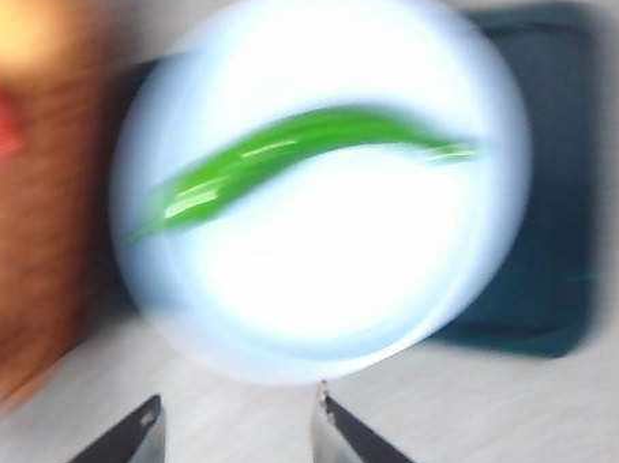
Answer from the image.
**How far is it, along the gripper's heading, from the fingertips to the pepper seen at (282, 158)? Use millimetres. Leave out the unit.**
213

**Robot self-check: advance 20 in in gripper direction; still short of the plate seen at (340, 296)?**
no

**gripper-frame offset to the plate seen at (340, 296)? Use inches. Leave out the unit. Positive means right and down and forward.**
[2.0, 1.7, 7.4]

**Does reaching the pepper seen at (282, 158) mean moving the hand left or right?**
right

